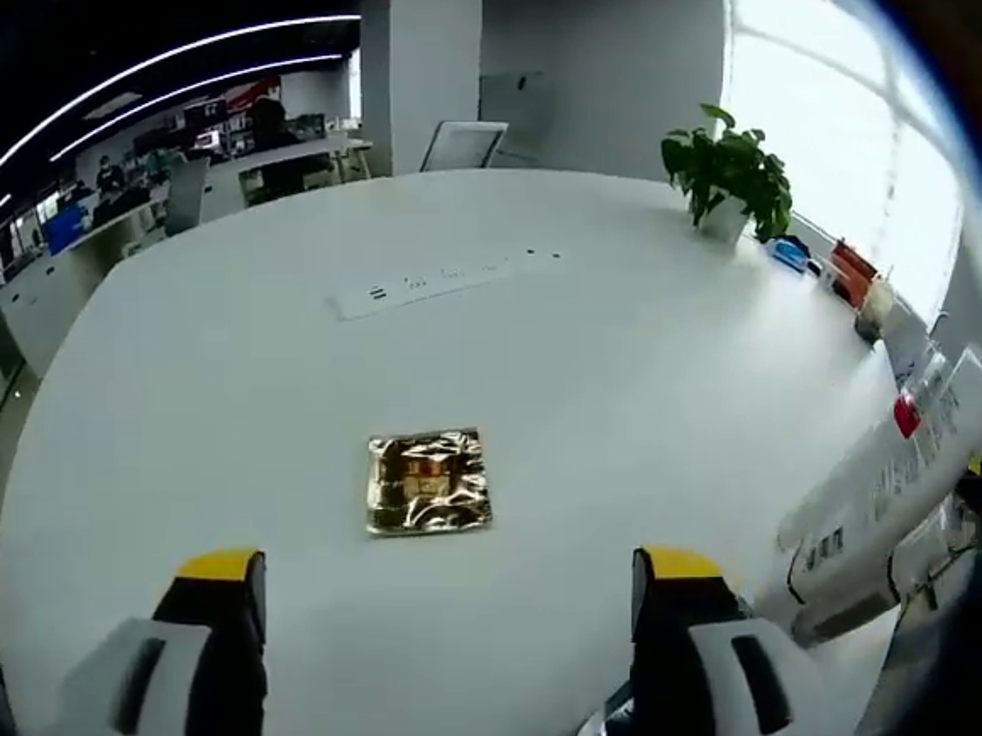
### I'm wondering whether the gold foil sachet is less wide than 1.1 inches. Format: JSON
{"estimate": false}

### Let me know the depth of the gold foil sachet. (in inches) Format: JSON
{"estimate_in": 7.4}

